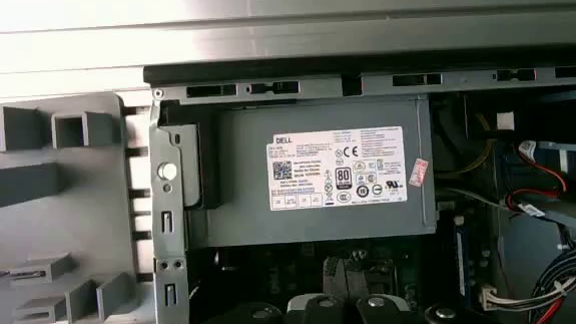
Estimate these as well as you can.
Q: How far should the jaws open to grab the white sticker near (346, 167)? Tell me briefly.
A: The real-world width of the white sticker near (346, 167) is close to 4.2 cm.
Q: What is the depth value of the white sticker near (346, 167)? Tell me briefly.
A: The depth of the white sticker near (346, 167) is 22.4 cm.
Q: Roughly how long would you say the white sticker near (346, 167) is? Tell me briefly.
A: End to end, the white sticker near (346, 167) spans about 7.7 cm.
